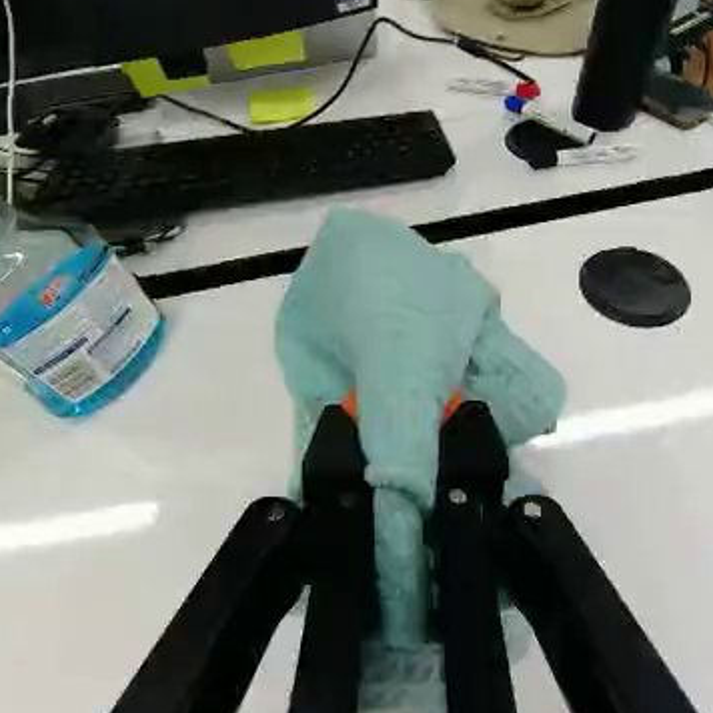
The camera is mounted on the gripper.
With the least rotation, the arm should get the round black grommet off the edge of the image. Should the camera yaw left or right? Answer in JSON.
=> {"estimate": "left"}
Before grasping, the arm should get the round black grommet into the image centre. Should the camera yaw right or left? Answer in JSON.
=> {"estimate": "right"}
